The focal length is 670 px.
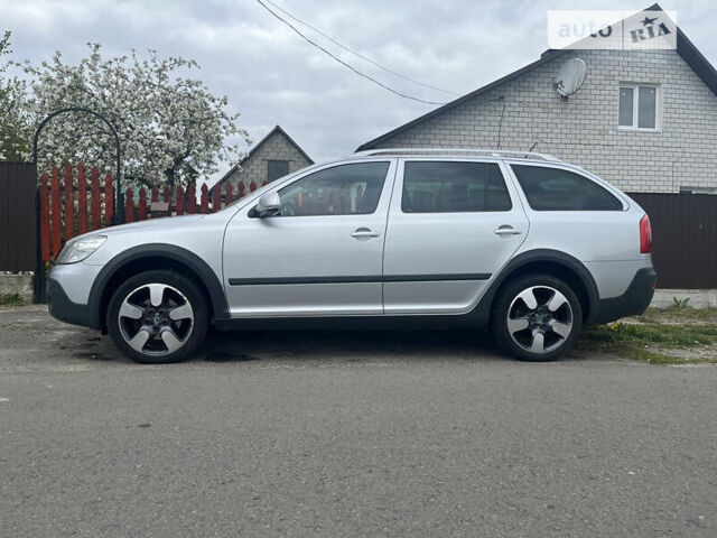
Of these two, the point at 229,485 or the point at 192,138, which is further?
the point at 192,138

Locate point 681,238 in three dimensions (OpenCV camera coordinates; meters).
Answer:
(4.61, -0.44, 9.50)

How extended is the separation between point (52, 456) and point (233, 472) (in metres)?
0.90

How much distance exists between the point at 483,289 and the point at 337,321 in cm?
121

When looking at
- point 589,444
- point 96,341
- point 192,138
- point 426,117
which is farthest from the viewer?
point 192,138

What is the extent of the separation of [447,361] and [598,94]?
35.6 feet

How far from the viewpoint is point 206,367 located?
5.12 meters

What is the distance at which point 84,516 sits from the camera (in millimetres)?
2494

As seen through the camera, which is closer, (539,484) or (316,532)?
(316,532)

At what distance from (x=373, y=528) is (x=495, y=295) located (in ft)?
10.9

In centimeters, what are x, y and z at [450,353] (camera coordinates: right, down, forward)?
(80, 73, 577)

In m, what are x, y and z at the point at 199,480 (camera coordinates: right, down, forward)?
(-0.68, 0.90, 2.84)

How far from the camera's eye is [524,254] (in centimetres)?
539

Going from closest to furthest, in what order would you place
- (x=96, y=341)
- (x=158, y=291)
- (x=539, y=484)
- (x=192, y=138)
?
(x=539, y=484) → (x=158, y=291) → (x=96, y=341) → (x=192, y=138)

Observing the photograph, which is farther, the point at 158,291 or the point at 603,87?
the point at 603,87

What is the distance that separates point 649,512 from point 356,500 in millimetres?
1137

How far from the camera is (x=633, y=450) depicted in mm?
3307

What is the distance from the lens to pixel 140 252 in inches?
201

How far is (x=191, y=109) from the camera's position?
22094 mm

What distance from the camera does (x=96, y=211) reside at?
8820 mm

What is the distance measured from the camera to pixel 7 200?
8.57 meters

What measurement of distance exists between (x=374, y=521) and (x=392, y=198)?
131 inches

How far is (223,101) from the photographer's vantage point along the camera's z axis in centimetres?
2277
